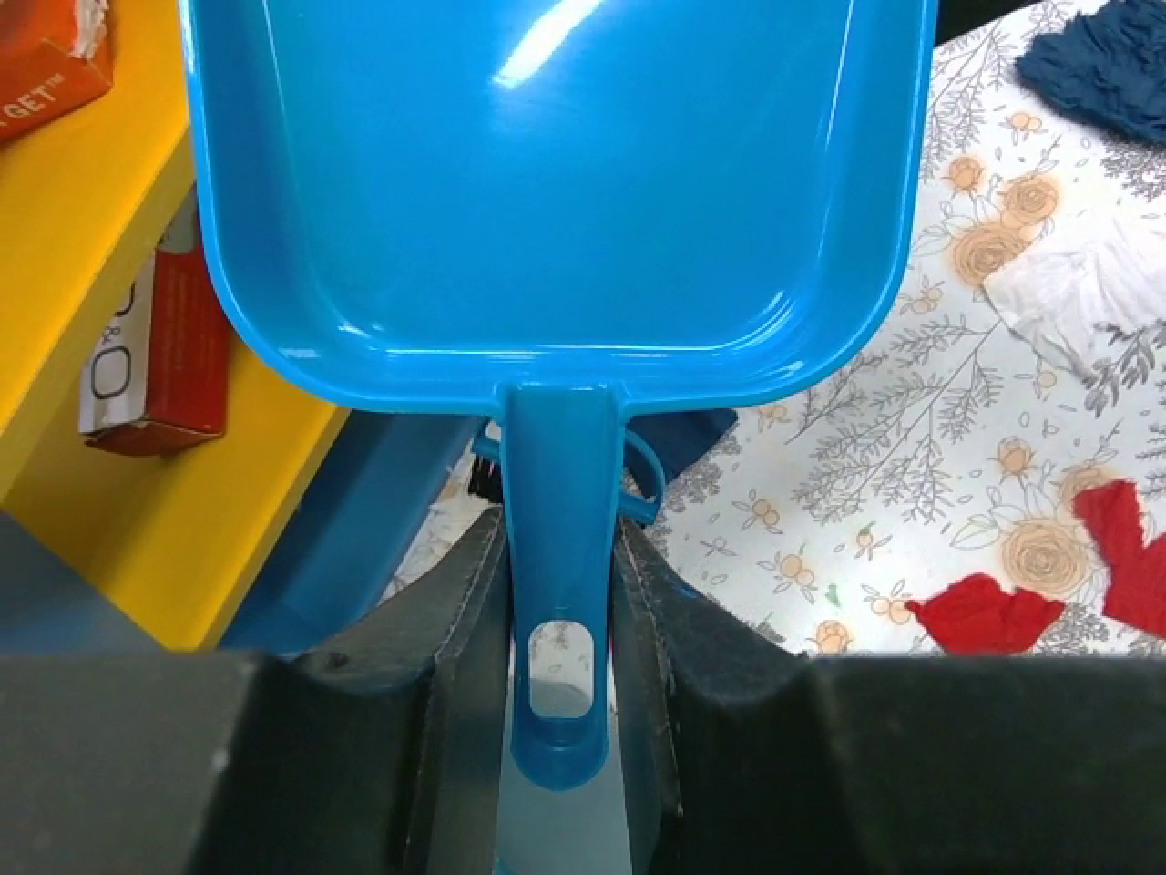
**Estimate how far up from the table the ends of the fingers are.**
The tips are 0.282 metres up.

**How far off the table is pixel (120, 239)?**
Its height is 0.267 metres.

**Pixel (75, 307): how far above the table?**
It's 0.267 metres up.

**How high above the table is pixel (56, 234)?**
It's 0.267 metres up.

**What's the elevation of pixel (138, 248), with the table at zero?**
Its height is 0.261 metres.

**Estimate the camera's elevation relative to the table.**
The camera is at 0.427 metres.

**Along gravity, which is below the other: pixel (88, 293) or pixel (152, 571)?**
It's pixel (152, 571).

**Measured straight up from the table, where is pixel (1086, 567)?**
It's 0.000 metres up.

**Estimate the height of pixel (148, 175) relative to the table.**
Its height is 0.268 metres.

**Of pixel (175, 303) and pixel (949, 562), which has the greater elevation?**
Pixel (175, 303) is higher.

